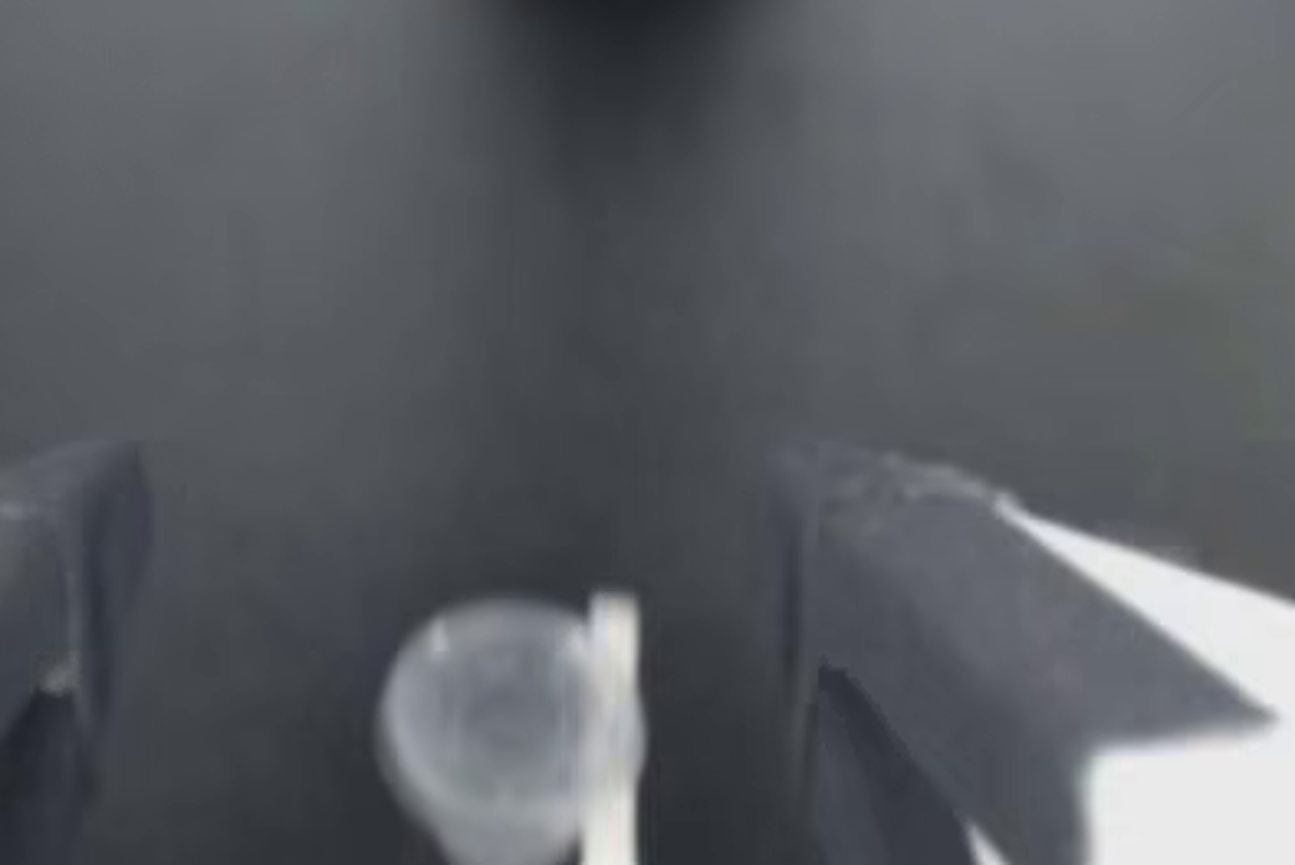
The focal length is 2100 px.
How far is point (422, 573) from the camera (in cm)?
43.1
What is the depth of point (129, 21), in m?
0.563
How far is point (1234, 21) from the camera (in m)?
0.562
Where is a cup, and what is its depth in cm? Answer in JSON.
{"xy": [504, 735], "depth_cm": 37.9}
